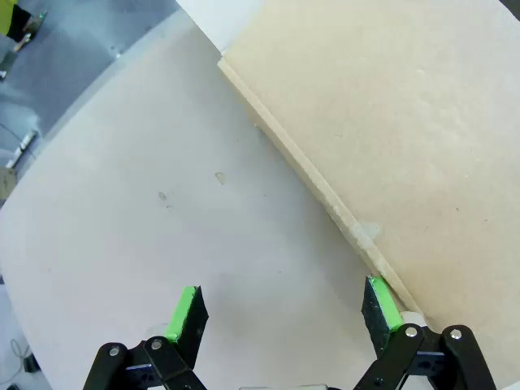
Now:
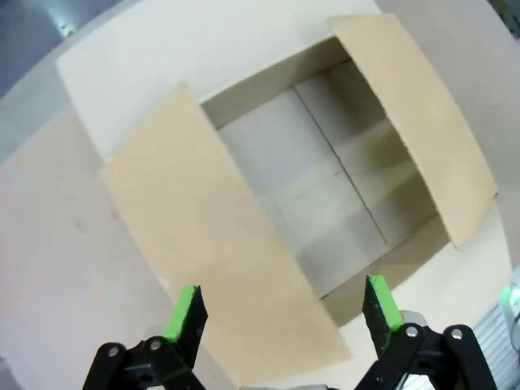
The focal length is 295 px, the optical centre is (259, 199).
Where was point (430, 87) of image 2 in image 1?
out of view
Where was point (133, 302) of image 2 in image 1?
[255, 306]
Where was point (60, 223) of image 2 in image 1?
[133, 200]
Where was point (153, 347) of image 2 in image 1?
on the gripper
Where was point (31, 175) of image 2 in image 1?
[90, 145]
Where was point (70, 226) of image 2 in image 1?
[148, 201]
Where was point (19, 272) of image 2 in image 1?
[73, 278]
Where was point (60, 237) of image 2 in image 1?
[133, 220]
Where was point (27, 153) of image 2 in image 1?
[84, 120]
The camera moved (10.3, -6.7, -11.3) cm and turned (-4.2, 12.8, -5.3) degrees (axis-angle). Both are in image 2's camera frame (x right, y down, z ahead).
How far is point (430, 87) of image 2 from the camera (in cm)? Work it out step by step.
Same point in image 1: out of view, so can't triangulate
Estimated depth: about 26.0 cm
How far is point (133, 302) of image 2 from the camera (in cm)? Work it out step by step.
Same point in image 1: (255, 306)
Lens distortion: too large to triangulate
Estimated depth: about 35.0 cm
